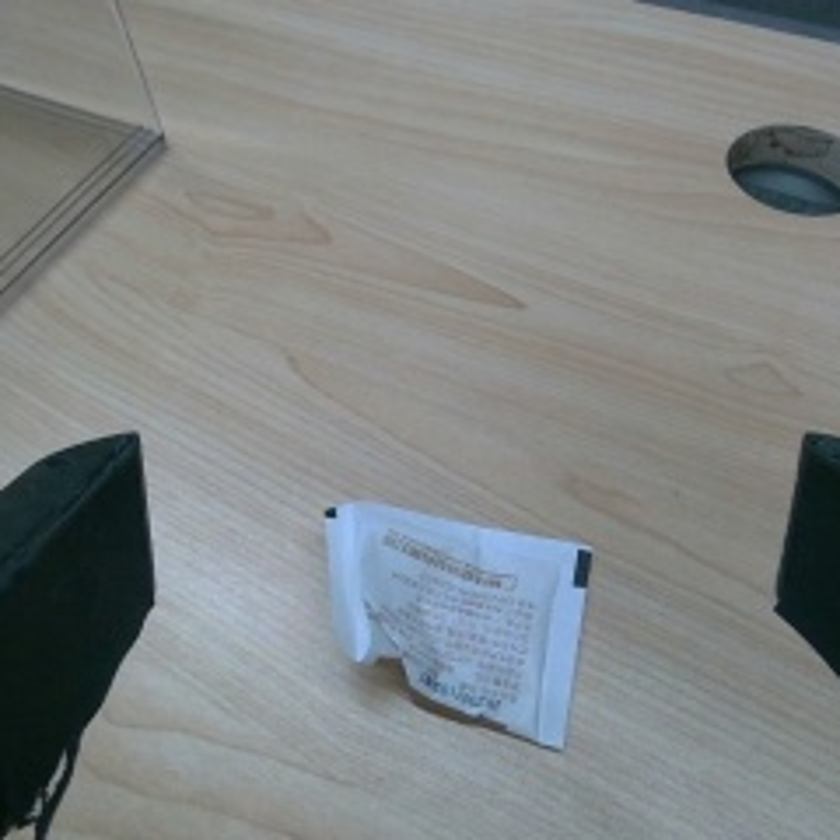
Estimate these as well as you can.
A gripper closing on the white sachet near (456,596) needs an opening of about 5.8 centimeters.
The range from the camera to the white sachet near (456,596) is 18.5 centimeters.
